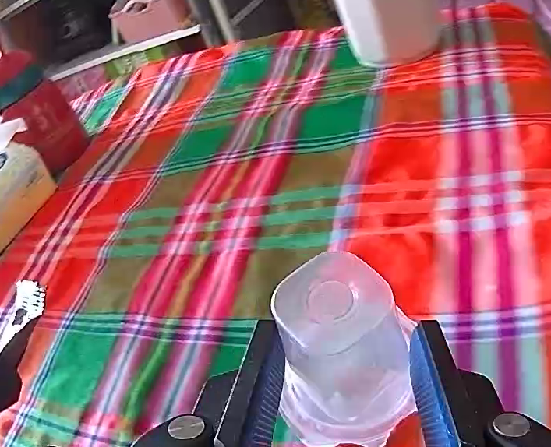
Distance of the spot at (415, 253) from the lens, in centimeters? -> 20.7 centimeters.
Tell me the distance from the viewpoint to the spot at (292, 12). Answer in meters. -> 1.276 meters.
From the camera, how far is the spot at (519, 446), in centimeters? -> 6.5 centimeters.
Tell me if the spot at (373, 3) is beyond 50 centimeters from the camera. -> No.
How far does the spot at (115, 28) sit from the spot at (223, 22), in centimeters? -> 32.1 centimeters.
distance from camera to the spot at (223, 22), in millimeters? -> 1040 millimeters.
